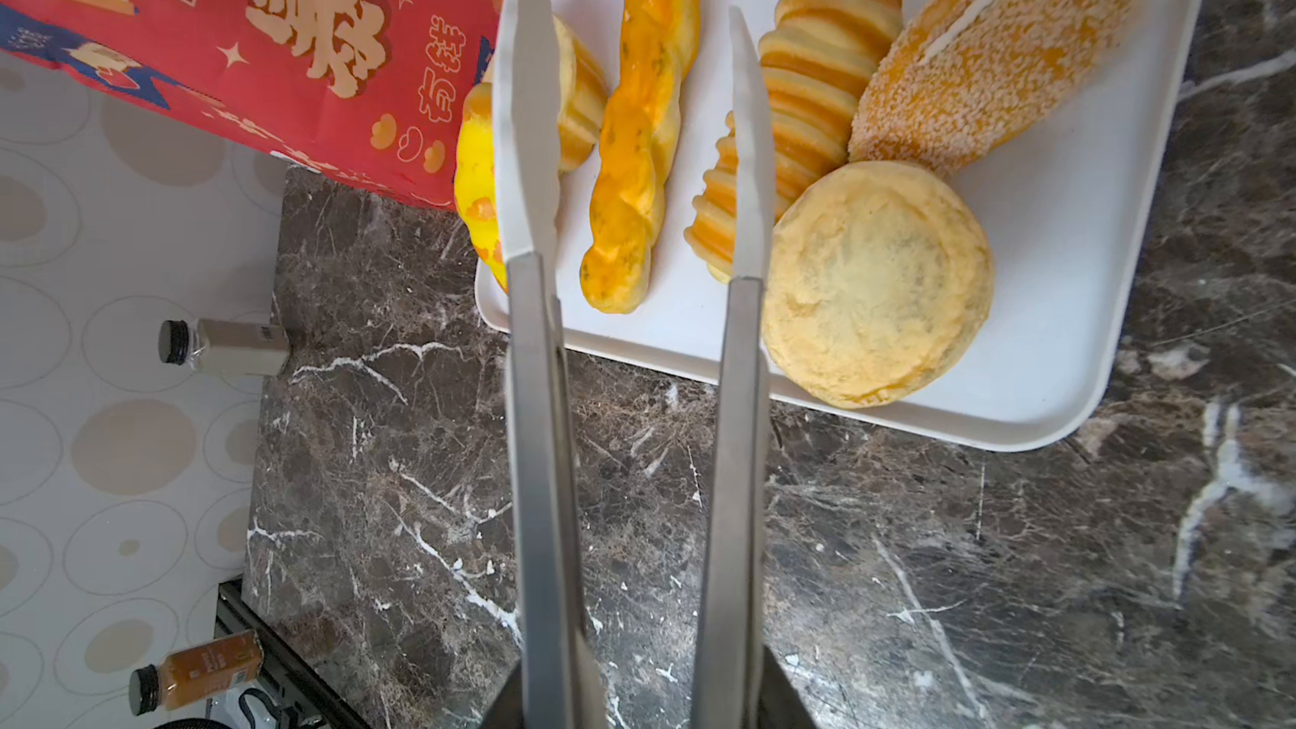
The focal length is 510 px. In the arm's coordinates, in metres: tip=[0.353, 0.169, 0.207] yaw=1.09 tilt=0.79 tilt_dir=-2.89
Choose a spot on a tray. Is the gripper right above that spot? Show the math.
Tray: pixel (1057, 196)
Where the gripper would land: (642, 673)
Gap right in the image ~ 0.085 m
Gap up in the image ~ 0.133 m
Image right, in the arm's axes = (cos(yaw), sin(yaw)) = (cos(1.09), sin(1.09)) = (0.462, 0.887)
Image up, in the arm's axes = (-sin(yaw), cos(yaw)) = (-0.887, 0.462)
Move = gap right * image right + gap up * image up = 0.085 * (0.462, 0.887) + 0.133 * (-0.887, 0.462) = (-0.079, 0.137) m
Target = tip + move = (0.353, 0.169) + (-0.079, 0.137) = (0.274, 0.306) m
Length of the move = sqrt((-0.079)**2 + 0.137**2) = 0.158 m
Lined up (within 0.02 m)? 0.158 >= 0.02, so no
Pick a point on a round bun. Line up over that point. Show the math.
Round bun: pixel (879, 287)
Where the gripper would land: (642, 673)
Gap right in the image ~ 0.023 m
Gap up in the image ~ 0.095 m
Image right, in the arm's axes = (cos(yaw), sin(yaw)) = (cos(1.09), sin(1.09)) = (0.462, 0.887)
Image up, in the arm's axes = (-sin(yaw), cos(yaw)) = (-0.887, 0.462)
Move = gap right * image right + gap up * image up = 0.023 * (0.462, 0.887) + 0.095 * (-0.887, 0.462) = (-0.074, 0.064) m
Target = tip + move = (0.353, 0.169) + (-0.074, 0.064) = (0.279, 0.233) m
Length of the move = sqrt((-0.074)**2 + 0.064**2) = 0.098 m
Lined up before the move (within 0.02 m)? 0.098 >= 0.02, so no
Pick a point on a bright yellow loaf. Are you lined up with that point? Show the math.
Bright yellow loaf: pixel (660, 1)
Where the gripper would land: (642, 673)
Gap right in the image ~ -0.090 m (measured parallel to the ground, though from here the point appears right of the landing spot)
Gap up in the image ~ 0.271 m
Image right, in the arm's axes = (cos(yaw), sin(yaw)) = (cos(1.09), sin(1.09)) = (0.462, 0.887)
Image up, in the arm's axes = (-sin(yaw), cos(yaw)) = (-0.887, 0.462)
Move = gap right * image right + gap up * image up = -0.090 * (0.462, 0.887) + 0.271 * (-0.887, 0.462) = (-0.282, 0.045) m
Target = tip + move = (0.353, 0.169) + (-0.282, 0.045) = (0.071, 0.214) m
Length of the move = sqrt((-0.282)**2 + 0.045**2) = 0.286 m
Lined up (within 0.02 m)? 0.286 >= 0.02, so no
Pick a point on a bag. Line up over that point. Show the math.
Bag: pixel (309, 39)
Where the gripper would land: (642, 673)
Gap right in the image ~ -0.247 m
Gap up in the image ~ 0.243 m
Image right, in the arm's axes = (cos(yaw), sin(yaw)) = (cos(1.09), sin(1.09)) = (0.462, 0.887)
Image up, in the arm's axes = (-sin(yaw), cos(yaw)) = (-0.887, 0.462)
Move = gap right * image right + gap up * image up = -0.247 * (0.462, 0.887) + 0.243 * (-0.887, 0.462) = (-0.330, -0.107) m
Target = tip + move = (0.353, 0.169) + (-0.330, -0.107) = (0.023, 0.062) m
Length of the move = sqrt((-0.330)**2 + (-0.107)**2) = 0.347 m
Lined up before the move (within 0.02 m)? 0.347 >= 0.02, so no
